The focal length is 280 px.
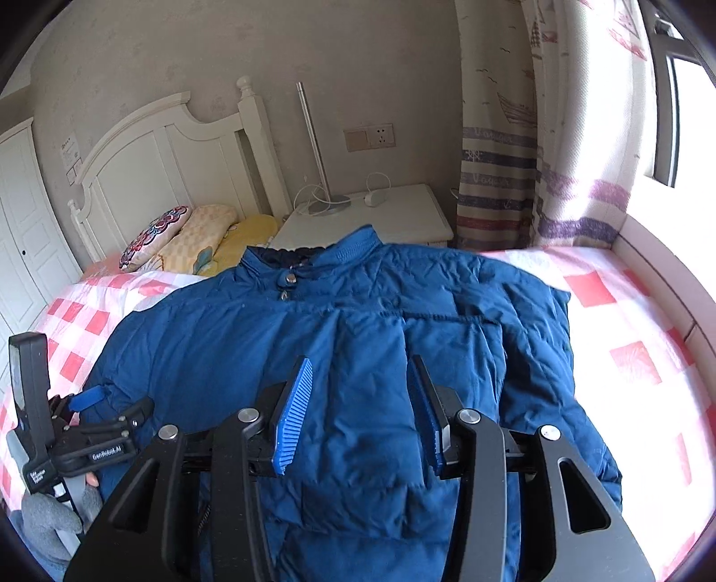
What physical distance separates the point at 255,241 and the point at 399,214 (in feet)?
1.54

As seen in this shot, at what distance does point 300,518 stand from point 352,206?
87.7cm

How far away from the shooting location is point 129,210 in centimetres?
100.3

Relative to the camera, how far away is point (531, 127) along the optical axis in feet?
1.67

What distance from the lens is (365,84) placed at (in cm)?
73.7

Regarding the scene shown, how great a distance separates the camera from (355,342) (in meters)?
0.17

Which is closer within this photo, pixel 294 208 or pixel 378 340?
pixel 378 340

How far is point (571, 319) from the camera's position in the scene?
21.5cm

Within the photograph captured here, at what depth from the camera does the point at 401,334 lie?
174mm

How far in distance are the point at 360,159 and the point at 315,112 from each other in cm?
24.3

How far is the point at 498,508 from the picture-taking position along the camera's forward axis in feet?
0.13

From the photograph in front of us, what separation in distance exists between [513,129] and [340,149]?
23.50 inches

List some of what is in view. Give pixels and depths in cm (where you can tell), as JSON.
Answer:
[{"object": "blue puffer jacket", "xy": [340, 340], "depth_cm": 17.8}, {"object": "bed", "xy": [627, 358]}, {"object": "snap", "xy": [291, 279], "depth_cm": 30.5}, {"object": "bedside cabinet", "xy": [403, 215], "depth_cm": 77.1}]

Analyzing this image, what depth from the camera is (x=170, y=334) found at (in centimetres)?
23.0

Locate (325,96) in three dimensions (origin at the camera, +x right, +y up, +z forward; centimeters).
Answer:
(-12.1, 68.7, 76.9)

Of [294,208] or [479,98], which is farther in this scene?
[294,208]

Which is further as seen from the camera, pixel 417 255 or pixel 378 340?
pixel 417 255

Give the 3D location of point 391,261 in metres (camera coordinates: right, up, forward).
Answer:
(0.034, 0.037, 0.296)
